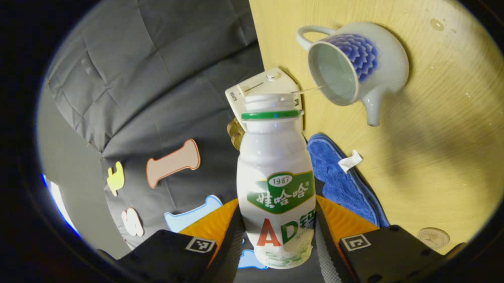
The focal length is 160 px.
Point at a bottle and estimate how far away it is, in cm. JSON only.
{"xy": [276, 181], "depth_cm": 8.9}
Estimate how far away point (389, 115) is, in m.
0.16
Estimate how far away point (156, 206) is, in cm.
46.1
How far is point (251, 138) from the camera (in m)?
0.10
